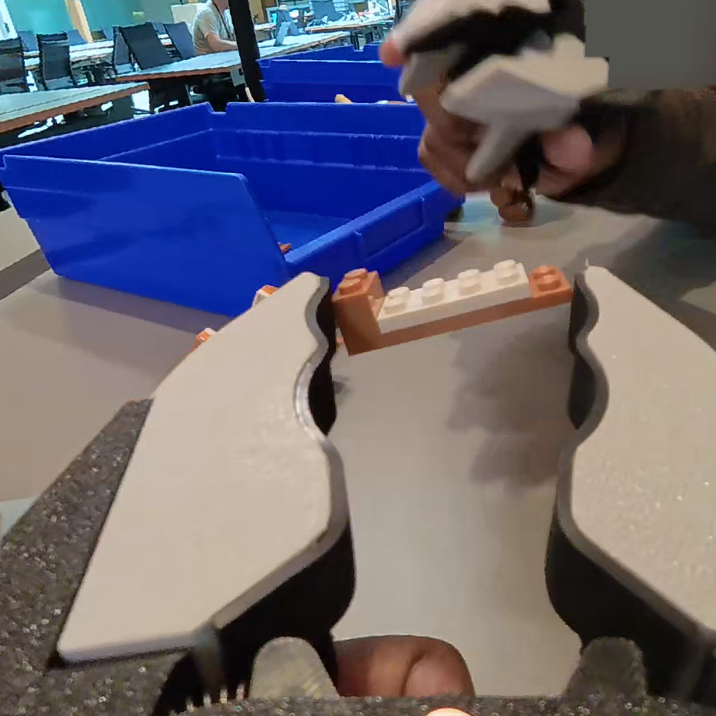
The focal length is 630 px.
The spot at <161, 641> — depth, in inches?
That's 2.6 inches.
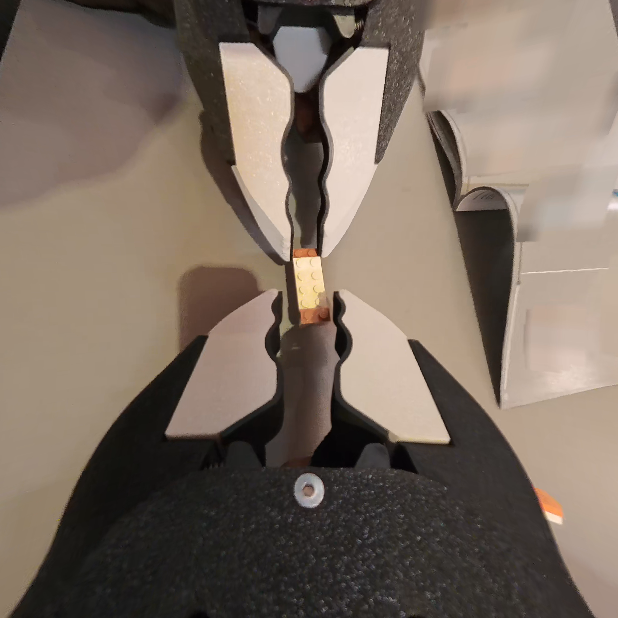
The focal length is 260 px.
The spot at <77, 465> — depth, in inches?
That's 5.2 inches.
